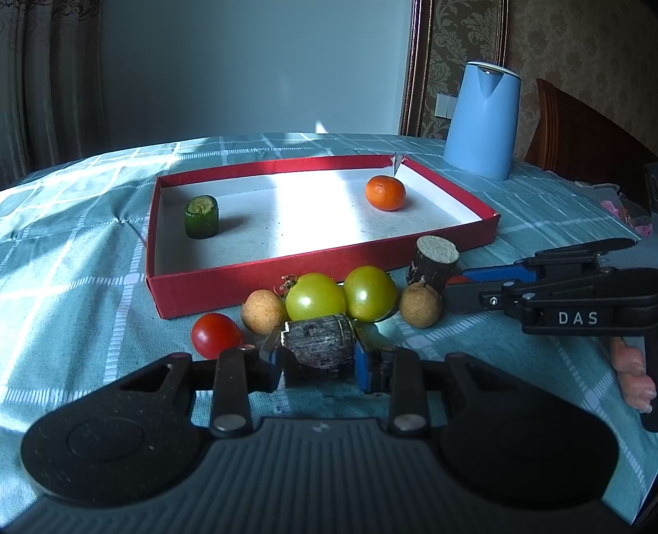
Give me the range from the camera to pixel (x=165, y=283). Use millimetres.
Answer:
Looks like 158 millimetres.
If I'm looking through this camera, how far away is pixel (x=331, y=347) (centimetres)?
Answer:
Estimated at 13.0 centimetres.
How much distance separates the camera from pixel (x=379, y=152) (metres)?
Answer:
Looks like 0.543 metres.
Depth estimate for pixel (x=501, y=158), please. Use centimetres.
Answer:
It's 50.4 centimetres away.
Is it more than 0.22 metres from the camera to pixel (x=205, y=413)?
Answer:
No
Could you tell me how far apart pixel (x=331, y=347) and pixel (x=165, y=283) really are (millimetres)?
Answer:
Looks like 100 millimetres.
